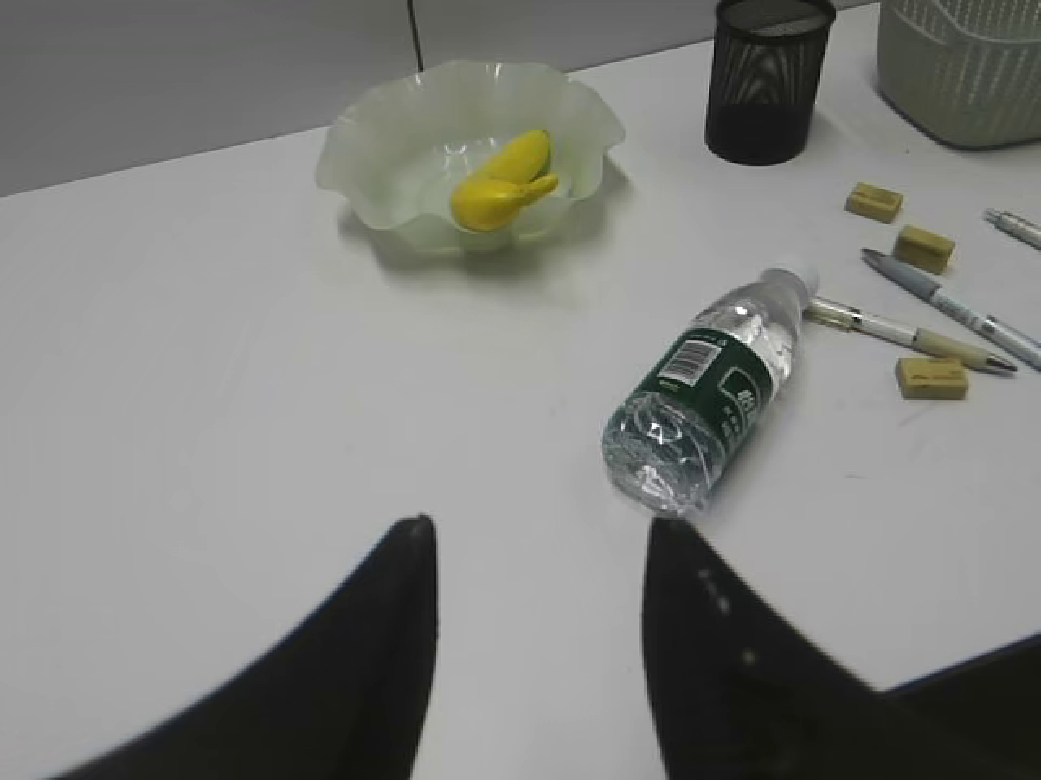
Prompt: Sweeping upward from the bottom border of the picture, would the banana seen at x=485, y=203 be reached after the yellow eraser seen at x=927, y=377?
Response: Yes.

Prompt: If I'm facing the camera, should I look to my right or left of the banana to find the yellow eraser?
Response: Left.

Prompt: Would turning the camera to the right make the yellow eraser drift toward the edge of the frame?
Response: No.

